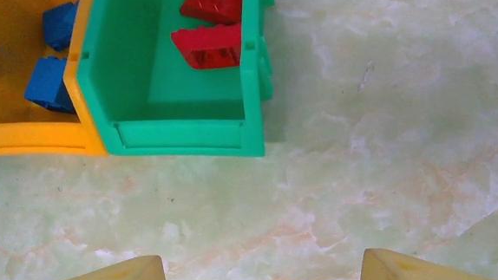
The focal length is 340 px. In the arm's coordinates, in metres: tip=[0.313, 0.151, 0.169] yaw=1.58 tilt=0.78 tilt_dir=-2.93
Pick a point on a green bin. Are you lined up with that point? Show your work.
Green bin: at (184, 135)
Going straight down, the gripper lands at: (307, 256)
Offset right in the image: about -0.076 m
Offset up in the image: about 0.083 m
Image right, in the arm's axes = (cos(yaw), sin(yaw)) = (cos(1.58), sin(1.58)) = (-0.009, 1.000)
Image up, in the arm's axes = (-sin(yaw), cos(yaw)) = (-1.000, -0.009)
Move = offset right * image right + offset up * image up = -0.076 * (-0.009, 1.000) + 0.083 * (-1.000, -0.009) = (-0.082, -0.077) m
Target = tip + move = (0.313, 0.151) + (-0.082, -0.077) = (0.231, 0.074) m
Length of the move = sqrt((-0.082)^2 + (-0.077)^2) = 0.112 m
Lined up (within 0.02 m)? 0.112 >= 0.02, so no
